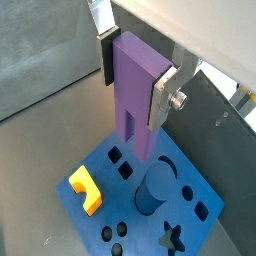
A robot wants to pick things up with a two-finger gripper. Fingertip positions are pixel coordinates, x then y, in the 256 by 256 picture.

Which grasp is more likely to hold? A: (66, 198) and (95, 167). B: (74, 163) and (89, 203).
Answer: A

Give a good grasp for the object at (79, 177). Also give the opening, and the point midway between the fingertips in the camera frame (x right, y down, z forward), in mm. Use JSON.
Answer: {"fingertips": [[79, 201], [99, 179]], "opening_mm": 42, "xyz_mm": [-61, 81, 270]}

